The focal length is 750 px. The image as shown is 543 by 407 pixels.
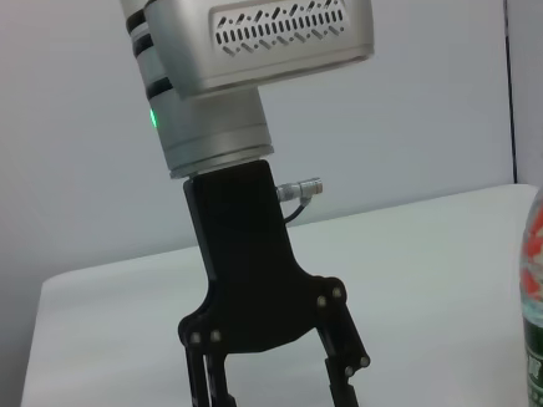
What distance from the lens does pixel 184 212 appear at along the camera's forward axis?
0.891 m

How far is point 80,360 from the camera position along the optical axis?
60.4cm

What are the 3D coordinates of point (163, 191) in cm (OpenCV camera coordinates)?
(-12.5, -1.4, 88.0)

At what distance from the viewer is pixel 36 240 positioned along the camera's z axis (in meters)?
0.861

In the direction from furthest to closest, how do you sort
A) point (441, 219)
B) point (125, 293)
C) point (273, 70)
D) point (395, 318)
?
1. point (441, 219)
2. point (125, 293)
3. point (395, 318)
4. point (273, 70)

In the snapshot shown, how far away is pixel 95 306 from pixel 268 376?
10.21 inches

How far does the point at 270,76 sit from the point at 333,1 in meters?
0.041

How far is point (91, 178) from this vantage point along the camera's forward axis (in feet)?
2.824

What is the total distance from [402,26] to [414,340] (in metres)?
0.465

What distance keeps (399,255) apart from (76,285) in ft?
1.113

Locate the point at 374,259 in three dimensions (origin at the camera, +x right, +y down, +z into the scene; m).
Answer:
(0.103, 0.056, 0.753)

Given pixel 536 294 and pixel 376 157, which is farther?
pixel 376 157

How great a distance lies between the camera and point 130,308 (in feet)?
2.326

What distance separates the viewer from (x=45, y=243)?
864 mm

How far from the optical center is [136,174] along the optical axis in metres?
0.870

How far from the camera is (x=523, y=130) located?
3.057 ft

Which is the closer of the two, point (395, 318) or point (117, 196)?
point (395, 318)

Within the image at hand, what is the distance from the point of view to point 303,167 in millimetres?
912

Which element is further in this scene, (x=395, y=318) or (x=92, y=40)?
(x=92, y=40)

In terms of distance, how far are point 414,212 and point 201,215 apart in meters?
0.579

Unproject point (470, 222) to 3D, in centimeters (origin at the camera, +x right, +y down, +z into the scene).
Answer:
(22.2, 2.1, 83.5)

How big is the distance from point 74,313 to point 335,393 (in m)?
0.369

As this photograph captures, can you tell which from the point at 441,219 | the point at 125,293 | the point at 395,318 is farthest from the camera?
the point at 441,219
